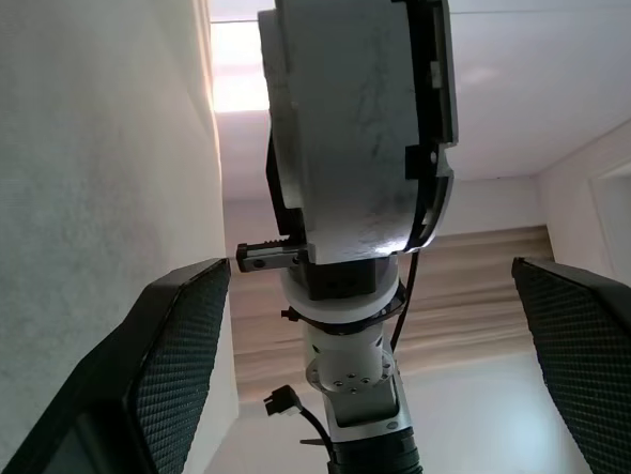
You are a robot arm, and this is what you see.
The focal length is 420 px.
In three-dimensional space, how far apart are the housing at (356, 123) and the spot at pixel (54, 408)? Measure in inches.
2.6
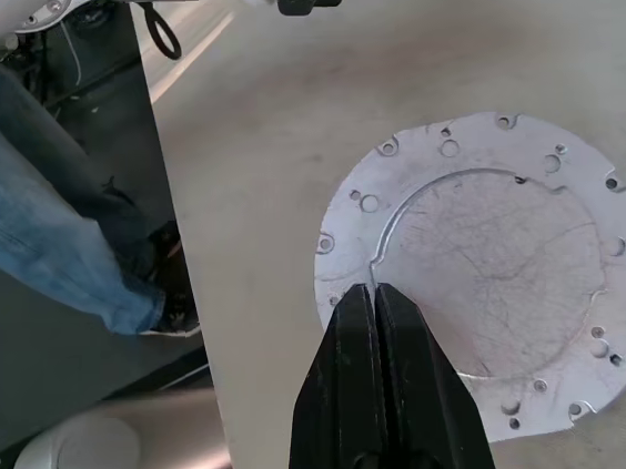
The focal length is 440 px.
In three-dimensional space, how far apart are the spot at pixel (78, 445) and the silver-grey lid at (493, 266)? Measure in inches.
13.2
